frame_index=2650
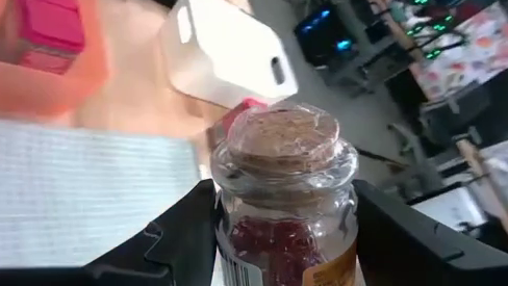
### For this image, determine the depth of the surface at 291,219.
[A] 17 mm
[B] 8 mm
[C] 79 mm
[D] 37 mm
C

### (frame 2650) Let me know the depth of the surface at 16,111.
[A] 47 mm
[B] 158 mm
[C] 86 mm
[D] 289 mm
D

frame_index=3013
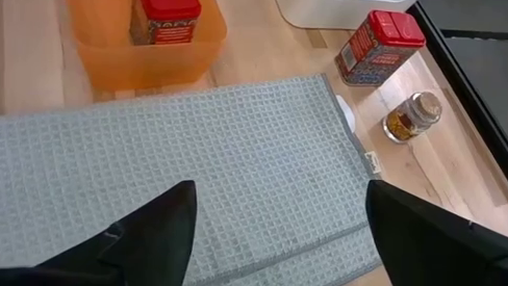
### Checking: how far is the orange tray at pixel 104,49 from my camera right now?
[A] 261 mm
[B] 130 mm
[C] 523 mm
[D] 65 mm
A

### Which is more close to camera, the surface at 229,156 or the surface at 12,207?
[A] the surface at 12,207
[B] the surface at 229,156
A

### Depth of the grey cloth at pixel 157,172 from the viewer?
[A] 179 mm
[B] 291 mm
B

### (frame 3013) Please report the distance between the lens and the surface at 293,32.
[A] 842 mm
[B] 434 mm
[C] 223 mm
B

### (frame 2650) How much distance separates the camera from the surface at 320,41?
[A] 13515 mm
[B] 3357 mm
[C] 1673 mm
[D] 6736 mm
B

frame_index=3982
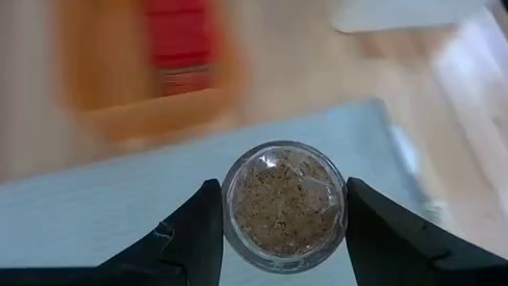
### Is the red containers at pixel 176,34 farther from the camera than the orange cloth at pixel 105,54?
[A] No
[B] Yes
A

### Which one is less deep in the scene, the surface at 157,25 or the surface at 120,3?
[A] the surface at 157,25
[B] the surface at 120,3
A

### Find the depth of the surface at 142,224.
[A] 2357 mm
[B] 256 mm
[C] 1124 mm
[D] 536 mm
B

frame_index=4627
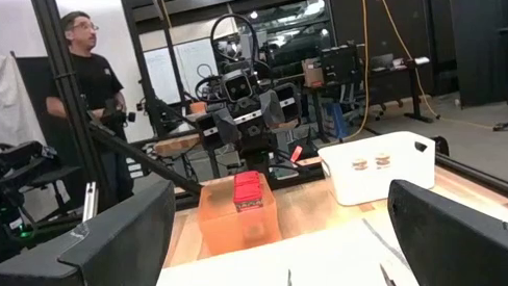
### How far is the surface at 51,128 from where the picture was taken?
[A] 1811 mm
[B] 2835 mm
B

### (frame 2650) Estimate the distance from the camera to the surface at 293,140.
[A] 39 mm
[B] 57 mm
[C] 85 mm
C

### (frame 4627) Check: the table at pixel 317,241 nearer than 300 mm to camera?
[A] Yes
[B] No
B

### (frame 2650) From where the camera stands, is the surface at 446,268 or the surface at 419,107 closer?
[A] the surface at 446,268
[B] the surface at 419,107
A

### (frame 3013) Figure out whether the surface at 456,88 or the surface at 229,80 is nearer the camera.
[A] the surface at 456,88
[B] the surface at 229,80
B

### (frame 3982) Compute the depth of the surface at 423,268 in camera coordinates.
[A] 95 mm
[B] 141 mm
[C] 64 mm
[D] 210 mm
C

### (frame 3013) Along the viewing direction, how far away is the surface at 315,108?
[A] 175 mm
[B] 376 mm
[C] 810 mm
B

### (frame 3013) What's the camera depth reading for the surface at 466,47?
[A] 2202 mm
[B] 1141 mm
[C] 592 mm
A

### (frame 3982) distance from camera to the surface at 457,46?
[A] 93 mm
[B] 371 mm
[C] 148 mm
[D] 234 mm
B

